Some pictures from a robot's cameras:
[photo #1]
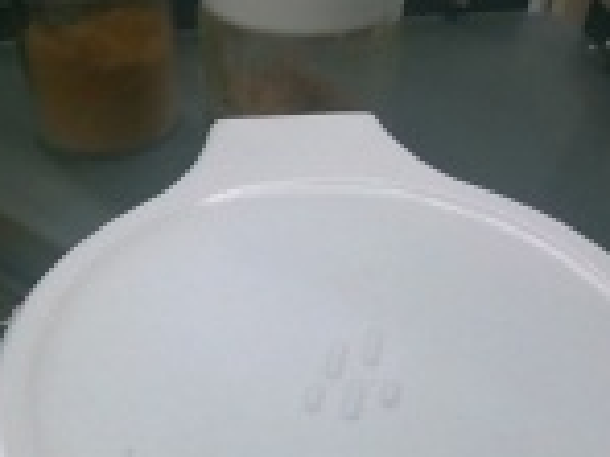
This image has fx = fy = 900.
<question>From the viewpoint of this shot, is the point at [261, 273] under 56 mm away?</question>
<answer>No</answer>
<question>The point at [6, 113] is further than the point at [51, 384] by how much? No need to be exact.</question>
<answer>280 mm</answer>
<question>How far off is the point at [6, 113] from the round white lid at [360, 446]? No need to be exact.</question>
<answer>317 mm</answer>
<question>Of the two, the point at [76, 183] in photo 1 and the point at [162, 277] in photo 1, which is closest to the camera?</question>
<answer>The point at [162, 277] in photo 1</answer>
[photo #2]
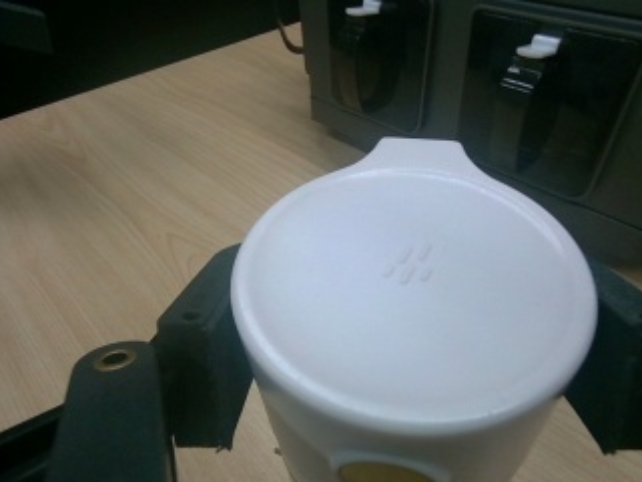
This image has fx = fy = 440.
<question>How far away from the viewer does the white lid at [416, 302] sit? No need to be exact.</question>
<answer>71 mm</answer>
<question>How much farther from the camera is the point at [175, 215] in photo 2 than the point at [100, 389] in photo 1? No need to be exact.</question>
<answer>226 mm</answer>
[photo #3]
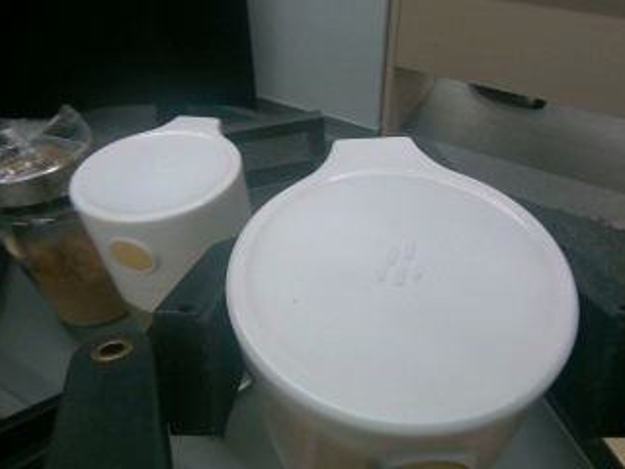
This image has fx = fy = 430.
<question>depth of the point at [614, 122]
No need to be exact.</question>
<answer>1892 mm</answer>
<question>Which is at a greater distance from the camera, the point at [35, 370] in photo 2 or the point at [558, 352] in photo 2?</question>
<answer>The point at [35, 370] in photo 2</answer>
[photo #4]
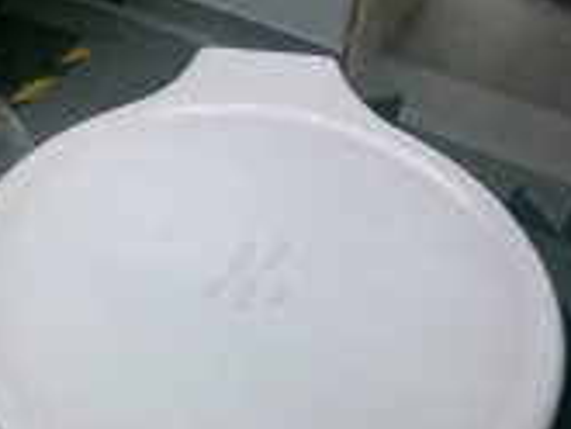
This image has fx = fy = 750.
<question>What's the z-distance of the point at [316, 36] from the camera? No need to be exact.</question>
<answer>1737 mm</answer>
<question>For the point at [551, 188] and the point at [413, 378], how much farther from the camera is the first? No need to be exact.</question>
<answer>1536 mm</answer>
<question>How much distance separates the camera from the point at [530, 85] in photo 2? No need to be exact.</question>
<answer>217 mm</answer>
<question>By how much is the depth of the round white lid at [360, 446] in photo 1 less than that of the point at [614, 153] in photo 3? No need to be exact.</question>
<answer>1648 mm</answer>
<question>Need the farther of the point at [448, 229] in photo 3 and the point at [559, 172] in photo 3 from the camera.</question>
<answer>The point at [559, 172] in photo 3</answer>
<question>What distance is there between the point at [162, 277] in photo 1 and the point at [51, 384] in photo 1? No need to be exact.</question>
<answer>17 mm</answer>
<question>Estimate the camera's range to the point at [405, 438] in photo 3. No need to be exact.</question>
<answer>60 mm</answer>
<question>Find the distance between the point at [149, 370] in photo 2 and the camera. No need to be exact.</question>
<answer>64 mm</answer>
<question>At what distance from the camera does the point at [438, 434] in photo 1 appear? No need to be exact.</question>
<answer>74 mm</answer>
